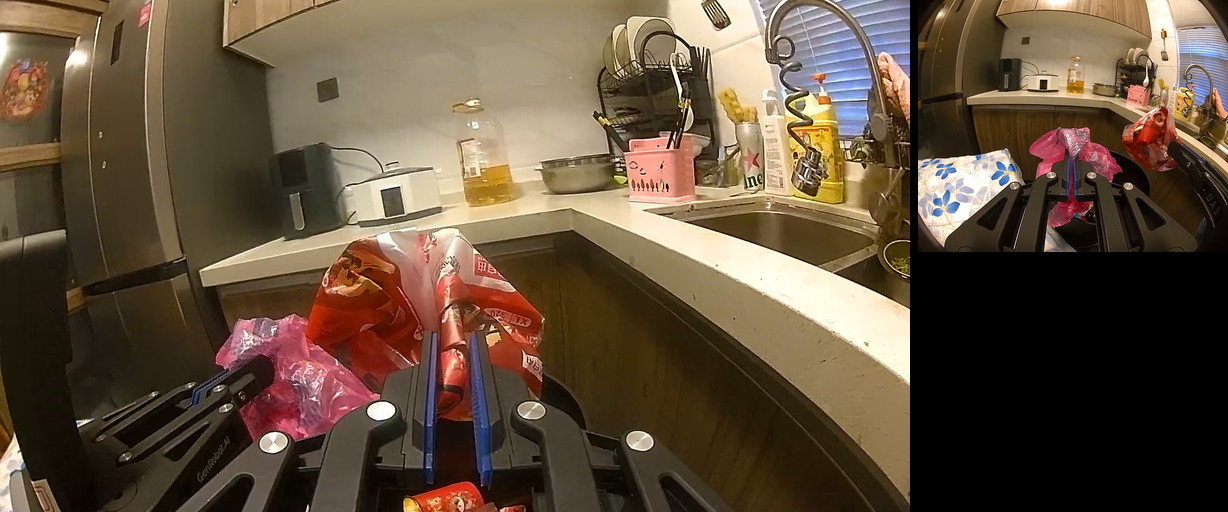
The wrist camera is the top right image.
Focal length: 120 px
(1) Which is farther out, pixel column 1003, row 175 or the pink bag @ column 1049, row 147?
Solution: pixel column 1003, row 175
(2) Is pixel column 1090, row 165 more than 40 millimetres from where the picture was taken?
Solution: yes
(3) From where the camera sits, does pixel column 1009, row 39 lie nearer than pixel column 1120, row 155?
Solution: no
(4) Measure the pink bag @ column 1049, row 147 to pixel column 1090, row 107, straight line.
Solution: approximately 648 millimetres
(5) Which is more close to camera, pixel column 1090, row 107 or pixel column 1069, row 49?
Solution: pixel column 1090, row 107
